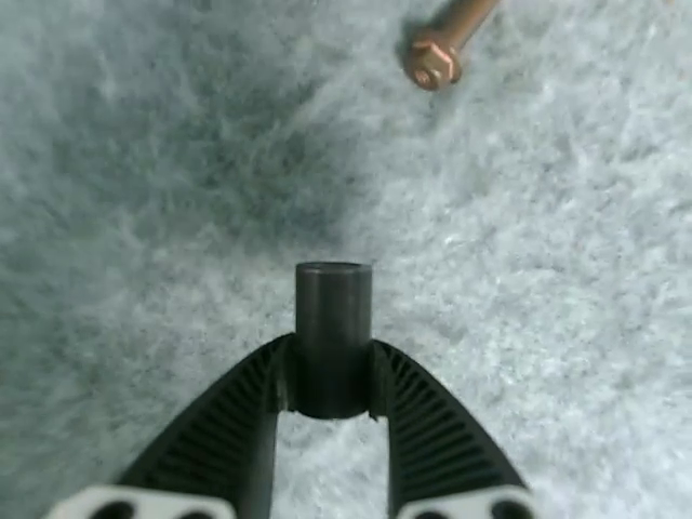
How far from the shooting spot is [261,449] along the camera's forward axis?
89 millimetres

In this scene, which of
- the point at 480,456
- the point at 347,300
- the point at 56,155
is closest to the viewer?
the point at 480,456

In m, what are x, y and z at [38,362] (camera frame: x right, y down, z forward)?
(-0.100, 0.032, 0.153)

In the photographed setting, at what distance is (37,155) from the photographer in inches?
5.87

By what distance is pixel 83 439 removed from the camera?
15.6 centimetres

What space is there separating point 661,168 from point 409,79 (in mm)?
101

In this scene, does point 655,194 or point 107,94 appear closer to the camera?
point 107,94

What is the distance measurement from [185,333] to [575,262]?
0.455ft

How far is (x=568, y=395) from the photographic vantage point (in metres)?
0.180

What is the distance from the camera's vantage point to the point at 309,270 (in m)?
0.113

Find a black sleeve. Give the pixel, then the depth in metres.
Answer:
(333, 324), 0.112 metres

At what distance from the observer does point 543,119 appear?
0.174 meters

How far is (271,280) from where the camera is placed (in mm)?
162

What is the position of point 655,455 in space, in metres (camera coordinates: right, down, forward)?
(0.114, 0.075, 0.187)

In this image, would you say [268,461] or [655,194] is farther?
[655,194]

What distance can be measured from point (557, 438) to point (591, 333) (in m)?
0.041

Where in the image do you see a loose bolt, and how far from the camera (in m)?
[435,56], 0.154 m

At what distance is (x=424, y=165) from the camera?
16.8 cm

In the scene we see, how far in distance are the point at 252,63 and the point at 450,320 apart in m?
0.109
